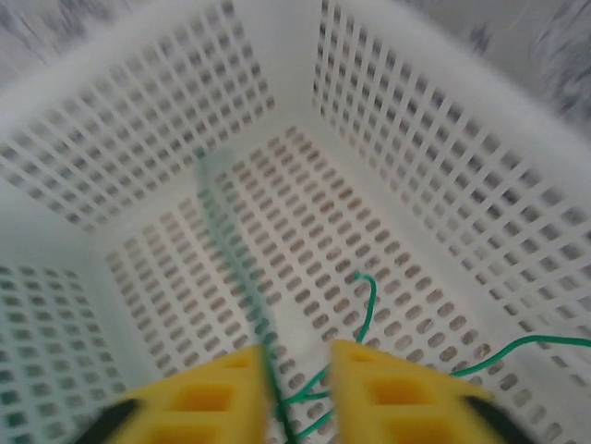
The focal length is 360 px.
Please report the up or down distance, in the wrist camera image, between the gripper's pointing line and the white basket @ (416,139).
[A] down by 0.03 metres
[B] up by 0.03 metres

B

how far till the fingertips are even with the white basket @ (416,139)
[A] 0.86 metres
[B] 0.12 metres
[C] 0.45 metres
[D] 0.23 metres

B

If you want to line up with the white basket @ (416,139), is it a left or a right move?
[A] left
[B] right

B

